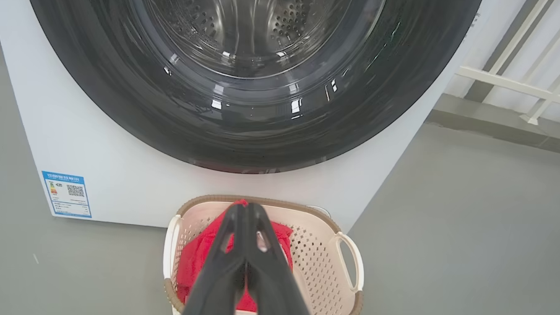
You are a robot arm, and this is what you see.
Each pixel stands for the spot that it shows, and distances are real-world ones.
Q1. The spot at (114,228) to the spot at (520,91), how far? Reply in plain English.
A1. The spot at (520,91) lies at a distance from the spot at (114,228) of about 179.1 centimetres.

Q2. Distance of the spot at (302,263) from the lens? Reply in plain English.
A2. The spot at (302,263) appears at a camera distance of 62.3 centimetres.

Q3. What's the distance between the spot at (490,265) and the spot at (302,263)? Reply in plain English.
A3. The distance separating the spot at (490,265) and the spot at (302,263) is roughly 62.3 centimetres.

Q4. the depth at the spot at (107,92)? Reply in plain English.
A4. The spot at (107,92) has a depth from the camera of 37.5 centimetres.

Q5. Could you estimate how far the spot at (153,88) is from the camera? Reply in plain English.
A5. The distance between the camera and the spot at (153,88) comes out to 40.9 centimetres.

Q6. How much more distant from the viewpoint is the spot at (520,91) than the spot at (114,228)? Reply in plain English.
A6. Relative to the spot at (114,228), the spot at (520,91) is further back by 96.4 centimetres.

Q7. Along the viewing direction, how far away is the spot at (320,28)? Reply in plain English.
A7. The distance between the camera and the spot at (320,28) comes out to 44.8 centimetres.

